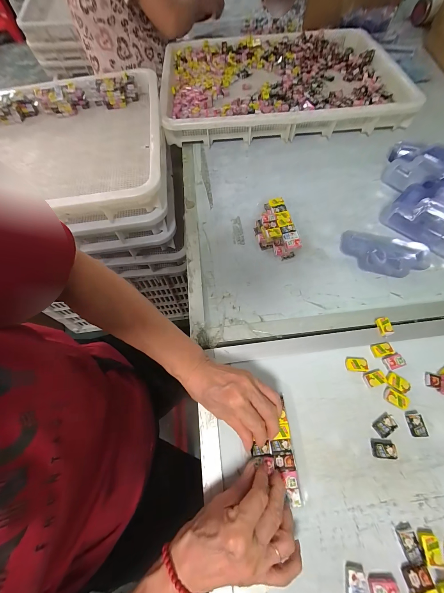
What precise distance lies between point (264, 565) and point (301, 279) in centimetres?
35.3

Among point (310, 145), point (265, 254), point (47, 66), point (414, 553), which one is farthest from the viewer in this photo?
point (47, 66)

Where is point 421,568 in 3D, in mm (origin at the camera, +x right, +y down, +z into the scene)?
(208, 282, 246)

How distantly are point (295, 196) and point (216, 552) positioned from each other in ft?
1.844

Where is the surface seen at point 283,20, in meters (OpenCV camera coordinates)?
(0.232, -1.040, 0.897)

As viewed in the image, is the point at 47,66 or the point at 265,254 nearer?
the point at 265,254

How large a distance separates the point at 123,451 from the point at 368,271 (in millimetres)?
463

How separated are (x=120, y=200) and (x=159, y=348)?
29.7 cm

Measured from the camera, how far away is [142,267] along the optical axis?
0.652m

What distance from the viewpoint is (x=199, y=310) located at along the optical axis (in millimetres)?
398

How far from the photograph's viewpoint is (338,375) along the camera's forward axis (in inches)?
13.32

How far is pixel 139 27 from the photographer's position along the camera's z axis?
731mm

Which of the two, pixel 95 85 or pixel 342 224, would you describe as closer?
pixel 342 224

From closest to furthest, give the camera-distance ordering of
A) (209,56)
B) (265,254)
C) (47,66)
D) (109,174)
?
(265,254) < (109,174) < (209,56) < (47,66)

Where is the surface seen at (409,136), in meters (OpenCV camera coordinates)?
(0.457, -0.388, 0.578)

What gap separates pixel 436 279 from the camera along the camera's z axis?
1.337 feet

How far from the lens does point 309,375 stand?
1.115 ft

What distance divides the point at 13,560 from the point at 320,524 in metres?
0.287

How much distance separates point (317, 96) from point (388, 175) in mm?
327

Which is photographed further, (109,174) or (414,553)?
(109,174)

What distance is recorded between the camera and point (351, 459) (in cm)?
29.4

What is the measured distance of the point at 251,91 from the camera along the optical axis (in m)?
0.684

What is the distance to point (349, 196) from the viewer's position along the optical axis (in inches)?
20.26
